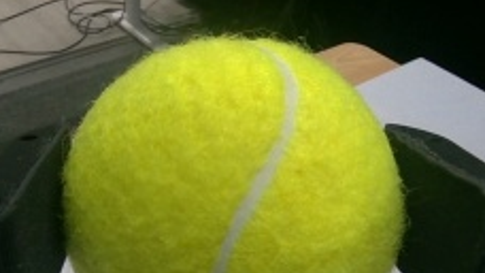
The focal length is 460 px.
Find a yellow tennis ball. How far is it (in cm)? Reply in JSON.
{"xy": [235, 218], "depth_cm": 7.8}
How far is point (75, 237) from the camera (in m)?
0.096
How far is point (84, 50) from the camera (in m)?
1.949
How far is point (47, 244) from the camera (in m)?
0.093
